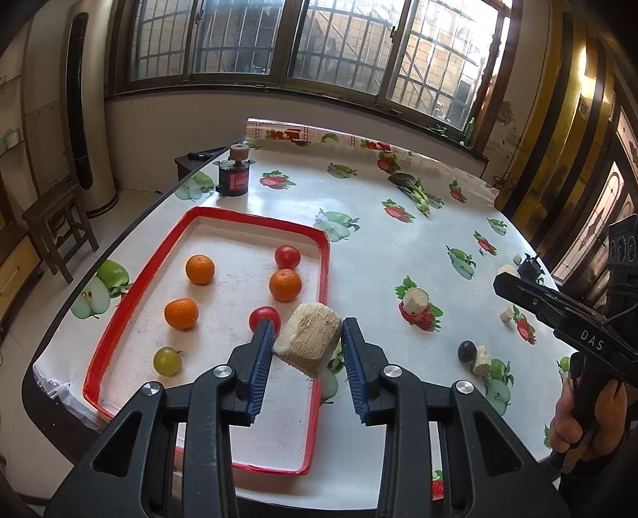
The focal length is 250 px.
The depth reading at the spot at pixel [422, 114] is 119.2 cm.
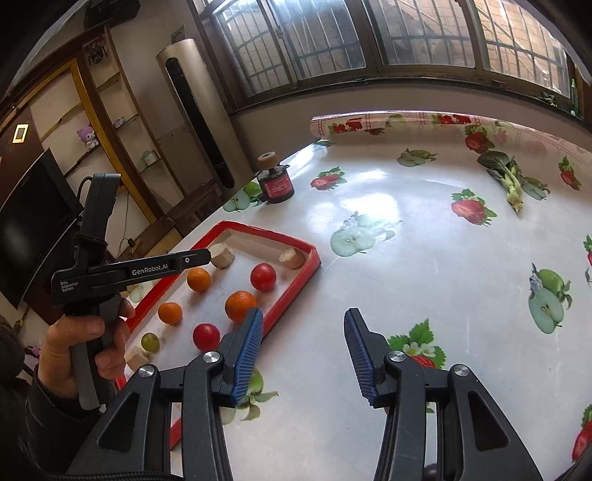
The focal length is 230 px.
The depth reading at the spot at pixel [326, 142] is 56.7 cm.
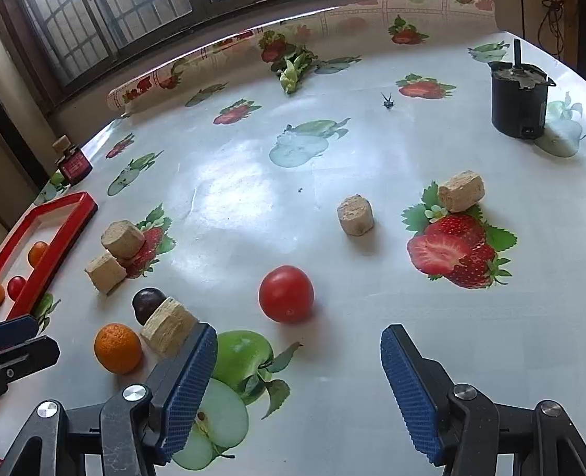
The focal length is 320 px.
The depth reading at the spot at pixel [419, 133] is 28.2 cm.
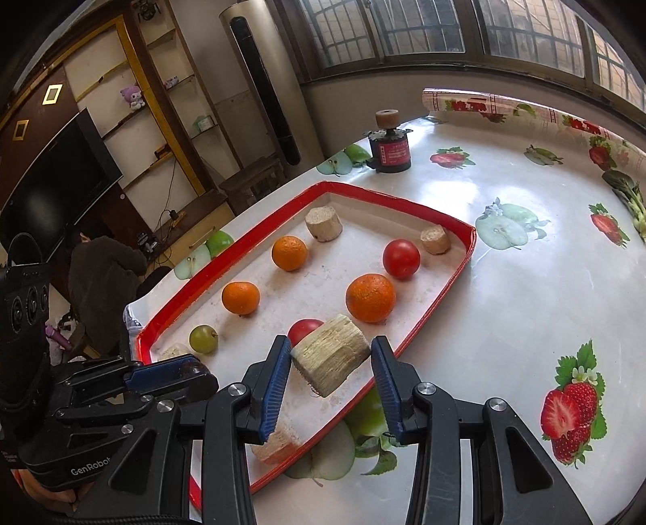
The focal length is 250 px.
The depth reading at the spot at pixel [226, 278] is 26.6 cm.
